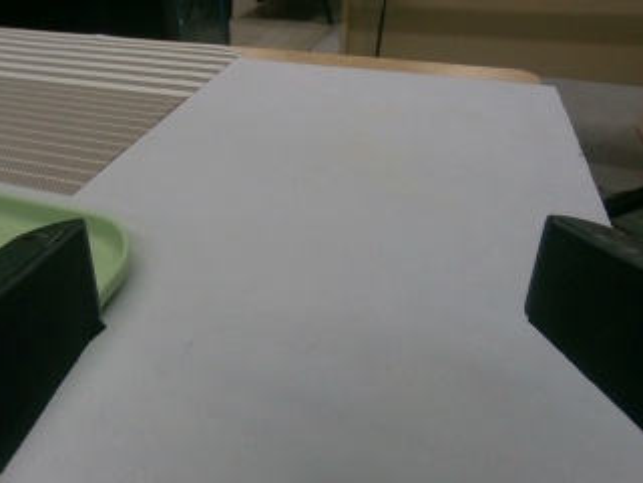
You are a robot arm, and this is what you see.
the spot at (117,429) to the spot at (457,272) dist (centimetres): 16
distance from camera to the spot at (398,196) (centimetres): 26
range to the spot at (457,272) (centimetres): 21
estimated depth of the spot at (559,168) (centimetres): 29
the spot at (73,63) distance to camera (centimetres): 42
